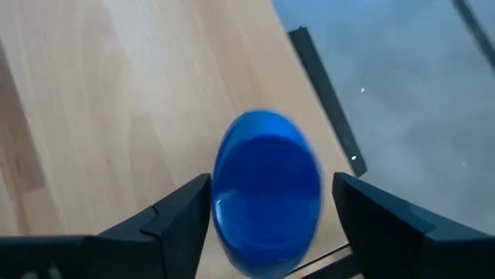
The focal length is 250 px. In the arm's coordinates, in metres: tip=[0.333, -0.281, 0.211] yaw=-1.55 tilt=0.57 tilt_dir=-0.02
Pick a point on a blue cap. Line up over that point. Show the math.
Blue cap: at (266, 190)
Where the gripper would land: (276, 182)
Offset right in the image ≈ -0.006 m
Offset up in the image ≈ -0.004 m
Image right, in the arm's axes = (cos(yaw), sin(yaw)) = (cos(-1.55), sin(-1.55)) = (0.021, -1.000)
Image up, in the arm's axes = (-sin(yaw), cos(yaw)) = (1.000, 0.021)
Move = offset right × image right + offset up × image up = -0.006 × (0.021, -1.000) + (-0.004) × (1.000, 0.021) = (-0.004, 0.006) m
Target = tip + move = (0.333, -0.281) + (-0.004, 0.006) = (0.329, -0.275) m
Distance to move = √((-0.004)² + 0.006²) = 0.007 m
Lined up before moving (within 0.02 m)? 0.007 < 0.02, so yes
